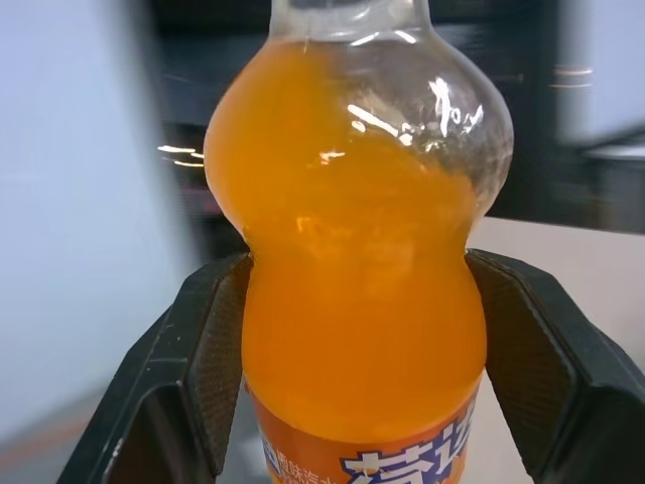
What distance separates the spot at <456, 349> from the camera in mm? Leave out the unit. 77
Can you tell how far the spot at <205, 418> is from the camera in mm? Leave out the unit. 63
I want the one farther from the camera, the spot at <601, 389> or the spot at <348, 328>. spot at <348, 328>
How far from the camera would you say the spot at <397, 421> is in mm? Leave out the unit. 74
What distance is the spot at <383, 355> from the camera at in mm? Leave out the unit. 75
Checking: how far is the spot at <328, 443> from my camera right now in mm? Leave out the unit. 76
